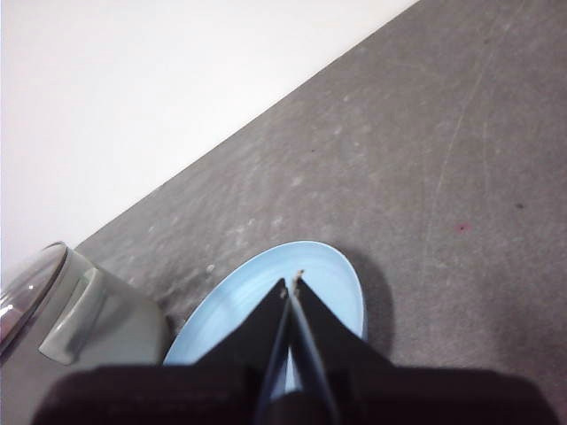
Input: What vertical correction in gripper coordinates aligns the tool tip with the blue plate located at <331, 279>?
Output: down by 8.9 centimetres
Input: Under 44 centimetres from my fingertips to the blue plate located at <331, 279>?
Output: yes
